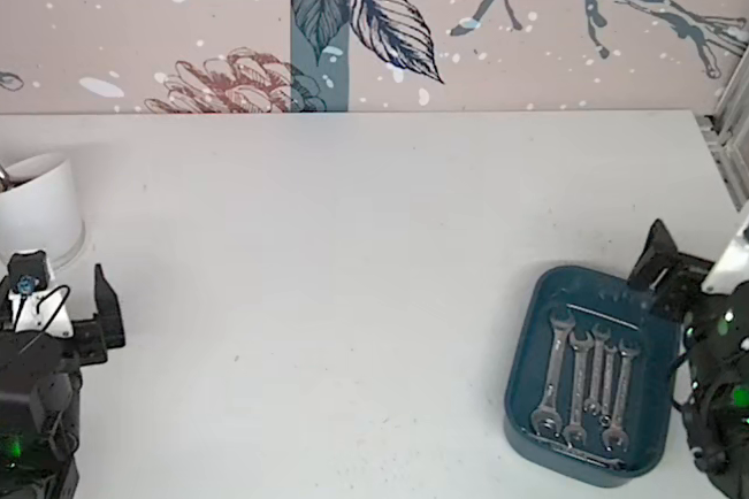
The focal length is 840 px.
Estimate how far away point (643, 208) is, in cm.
114.1
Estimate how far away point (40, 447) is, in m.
0.686
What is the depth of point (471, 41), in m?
1.200
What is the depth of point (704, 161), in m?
1.204
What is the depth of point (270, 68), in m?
1.225
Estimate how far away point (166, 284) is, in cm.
103.2
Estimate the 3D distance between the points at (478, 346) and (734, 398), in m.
0.345
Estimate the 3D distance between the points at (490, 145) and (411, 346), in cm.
36.7
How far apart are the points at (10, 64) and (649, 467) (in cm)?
96.6
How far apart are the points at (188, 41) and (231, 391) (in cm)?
49.8
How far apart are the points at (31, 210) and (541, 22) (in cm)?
73.6
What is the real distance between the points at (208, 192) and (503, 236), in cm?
40.3
